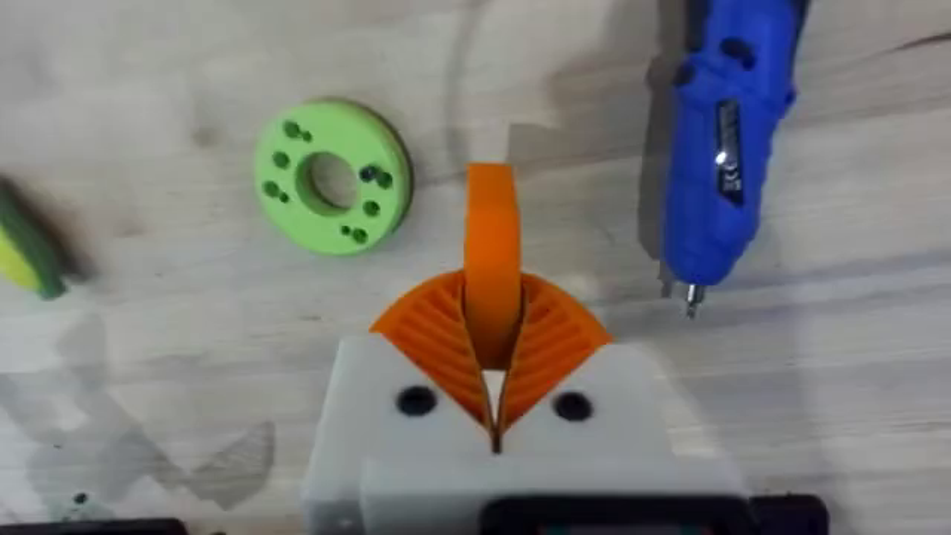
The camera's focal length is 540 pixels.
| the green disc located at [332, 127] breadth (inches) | 3.6 |
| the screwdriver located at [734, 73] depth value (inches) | 9.6 |
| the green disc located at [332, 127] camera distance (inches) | 11.7 |
